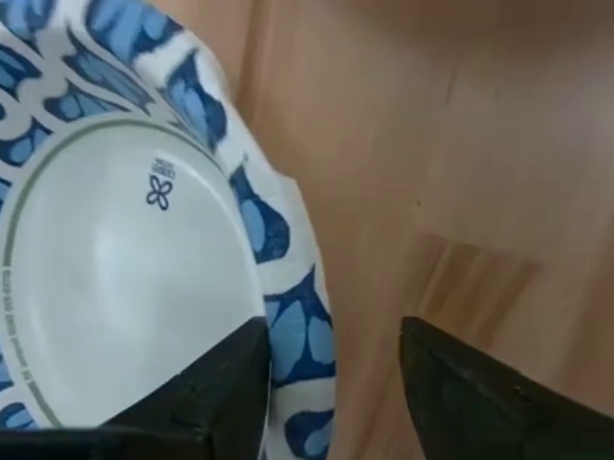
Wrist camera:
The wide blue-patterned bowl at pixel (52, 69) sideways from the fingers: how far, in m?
Left 0.081 m
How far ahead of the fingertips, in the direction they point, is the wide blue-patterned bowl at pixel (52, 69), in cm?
4.5 cm
